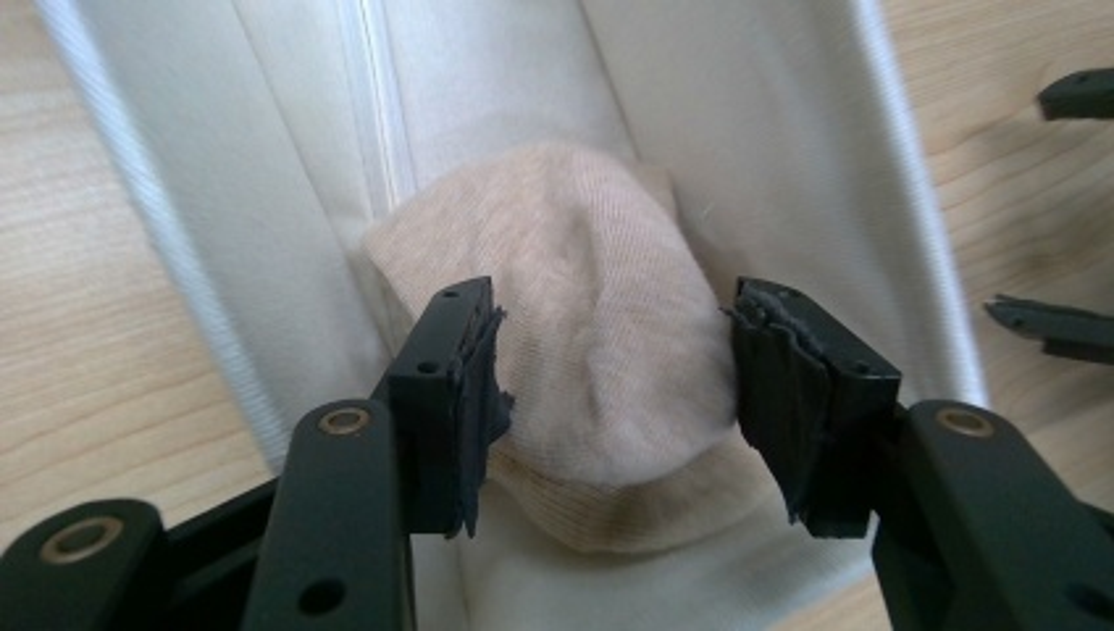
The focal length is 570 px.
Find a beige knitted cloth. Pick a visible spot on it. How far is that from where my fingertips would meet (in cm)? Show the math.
Where the fingertips would meet: pixel (605, 353), depth: about 11.4 cm
Beige knitted cloth: pixel (629, 466), depth: about 9.7 cm
Forward = object depth - fingertip depth = 9.7 - 11.4 = -1.7 cm
Right of the fingertips: about 0.3 cm
Down from the fingertips: about 1.8 cm
Total distance = sqrt(forward^2 + right^2 + down^2) = sqrt((-1.7)^2 + 0.3^2 + 1.8^2) = 2.5 cm
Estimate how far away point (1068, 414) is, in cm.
24.1
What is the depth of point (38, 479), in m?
0.151
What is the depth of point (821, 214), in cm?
10.9
